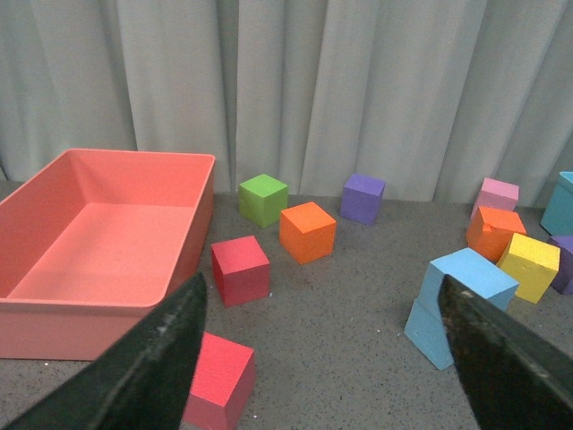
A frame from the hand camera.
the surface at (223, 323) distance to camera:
43.4 centimeters
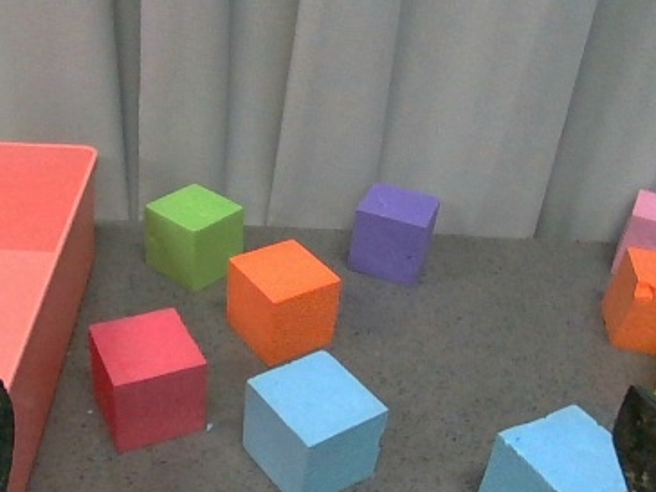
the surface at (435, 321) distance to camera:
61.0 centimeters
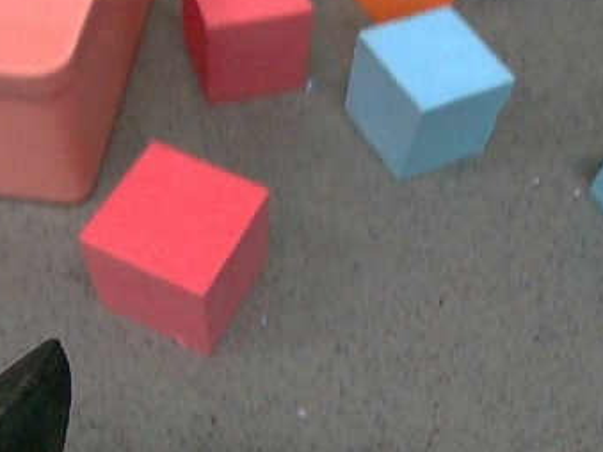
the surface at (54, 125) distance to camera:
30.6 centimeters
